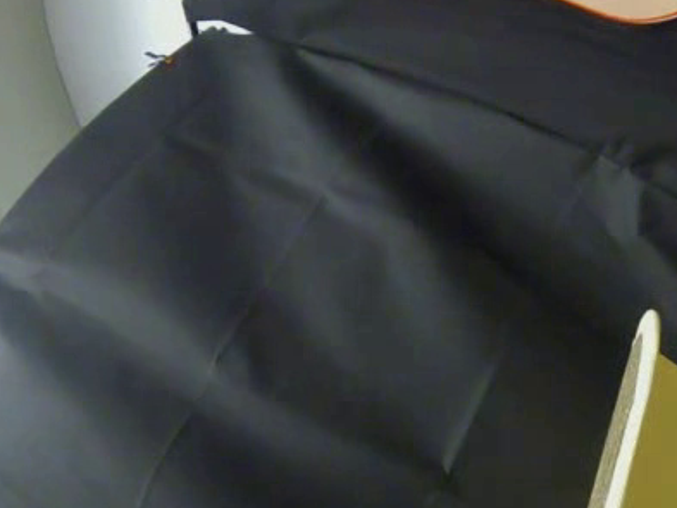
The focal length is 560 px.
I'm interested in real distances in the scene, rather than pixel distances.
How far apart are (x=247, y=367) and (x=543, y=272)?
481 millimetres

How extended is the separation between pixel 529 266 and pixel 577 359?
0.190 m

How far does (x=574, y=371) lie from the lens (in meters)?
0.756

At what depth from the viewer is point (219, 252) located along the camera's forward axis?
0.900 meters

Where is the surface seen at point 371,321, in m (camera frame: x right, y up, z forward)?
(0.047, -0.111, 0.818)

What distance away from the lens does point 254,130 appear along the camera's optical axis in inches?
40.27

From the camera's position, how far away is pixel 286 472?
2.352ft

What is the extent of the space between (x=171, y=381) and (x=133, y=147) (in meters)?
0.528

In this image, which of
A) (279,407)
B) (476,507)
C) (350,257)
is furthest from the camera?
(350,257)

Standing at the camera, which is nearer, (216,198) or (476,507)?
(476,507)

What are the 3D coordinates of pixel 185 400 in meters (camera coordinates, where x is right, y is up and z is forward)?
(-0.233, -0.219, 0.781)

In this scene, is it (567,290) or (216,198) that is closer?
(567,290)

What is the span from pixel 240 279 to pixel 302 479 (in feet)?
1.142

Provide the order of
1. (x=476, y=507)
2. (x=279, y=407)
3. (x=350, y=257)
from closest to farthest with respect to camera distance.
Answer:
(x=476, y=507) < (x=279, y=407) < (x=350, y=257)

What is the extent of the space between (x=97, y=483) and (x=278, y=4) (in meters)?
0.978

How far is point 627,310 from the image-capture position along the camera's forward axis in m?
0.795

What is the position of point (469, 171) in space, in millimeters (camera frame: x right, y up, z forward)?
(206, 159, 917)

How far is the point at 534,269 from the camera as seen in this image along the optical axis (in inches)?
33.68

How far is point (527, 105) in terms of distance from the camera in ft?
2.979

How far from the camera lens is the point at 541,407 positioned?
73.2 centimetres

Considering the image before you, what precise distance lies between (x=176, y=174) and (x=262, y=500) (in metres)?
0.631

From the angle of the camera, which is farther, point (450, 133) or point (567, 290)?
point (450, 133)

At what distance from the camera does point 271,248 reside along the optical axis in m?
0.895
